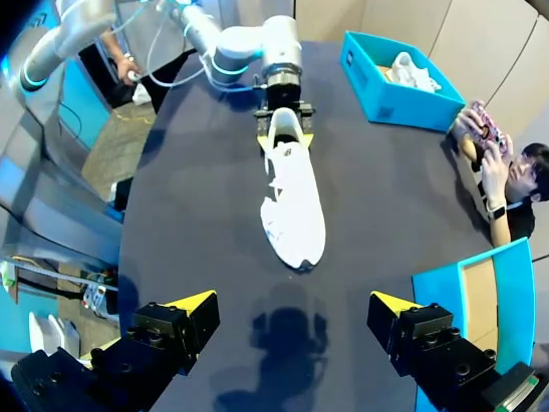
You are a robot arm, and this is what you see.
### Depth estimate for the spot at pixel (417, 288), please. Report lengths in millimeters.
316

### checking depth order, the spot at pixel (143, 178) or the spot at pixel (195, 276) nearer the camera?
spot at pixel (195, 276)

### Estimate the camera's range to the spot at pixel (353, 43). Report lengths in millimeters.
486

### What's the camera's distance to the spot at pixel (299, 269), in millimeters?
365

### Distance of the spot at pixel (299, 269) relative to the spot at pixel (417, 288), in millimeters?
236

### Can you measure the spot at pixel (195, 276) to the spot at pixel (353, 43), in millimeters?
767

